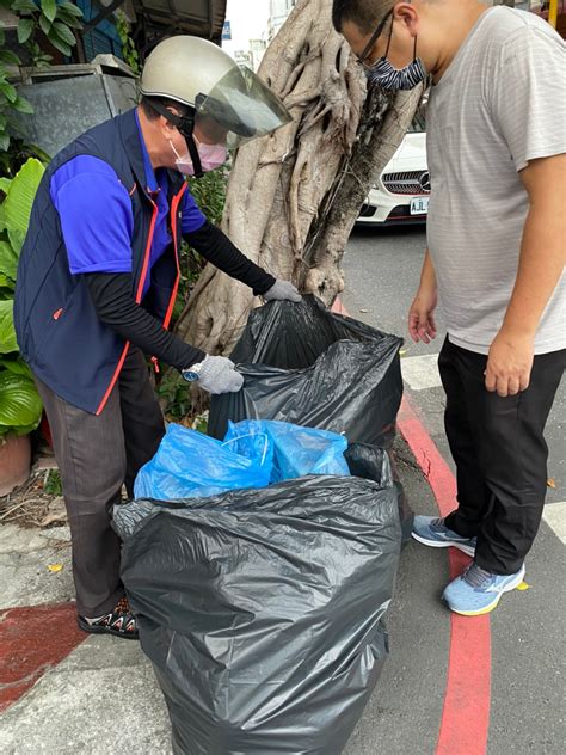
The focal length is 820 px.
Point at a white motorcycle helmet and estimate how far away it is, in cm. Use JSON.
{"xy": [210, 92], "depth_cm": 191.4}
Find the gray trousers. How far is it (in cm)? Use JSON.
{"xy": [103, 474], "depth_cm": 220.9}
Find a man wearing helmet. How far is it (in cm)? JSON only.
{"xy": [129, 286], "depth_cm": 195.0}
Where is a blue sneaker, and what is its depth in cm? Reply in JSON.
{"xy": [479, 590], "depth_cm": 242.0}
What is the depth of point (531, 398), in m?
2.058
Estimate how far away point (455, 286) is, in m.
2.094
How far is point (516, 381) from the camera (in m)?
1.931
